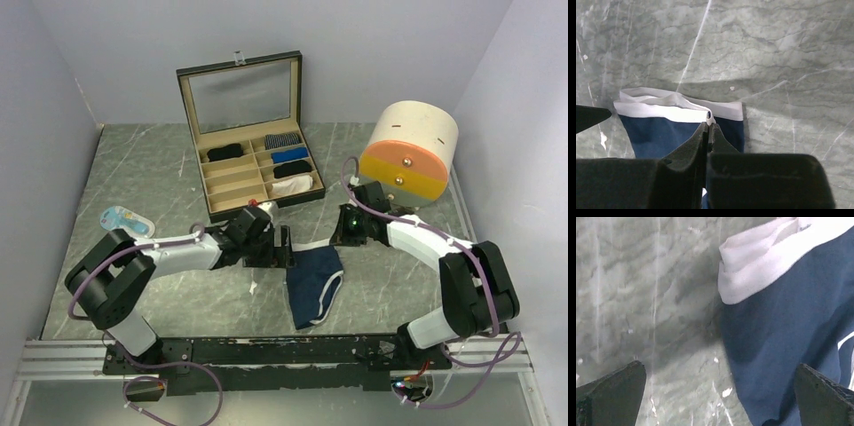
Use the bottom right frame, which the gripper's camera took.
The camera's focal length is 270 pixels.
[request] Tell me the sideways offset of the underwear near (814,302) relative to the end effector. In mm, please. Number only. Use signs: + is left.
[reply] -66
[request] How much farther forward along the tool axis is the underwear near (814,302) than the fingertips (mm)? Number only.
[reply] 58
